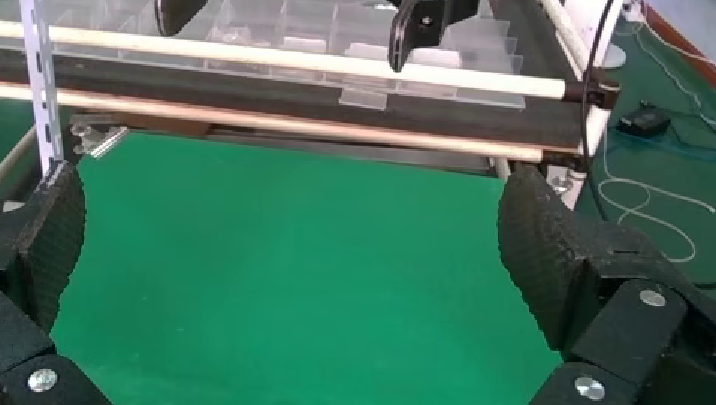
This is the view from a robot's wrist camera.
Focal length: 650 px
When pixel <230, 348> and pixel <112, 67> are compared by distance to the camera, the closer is pixel <230, 348>.
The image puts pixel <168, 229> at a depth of 70 cm.
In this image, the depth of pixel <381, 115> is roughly 101 cm.
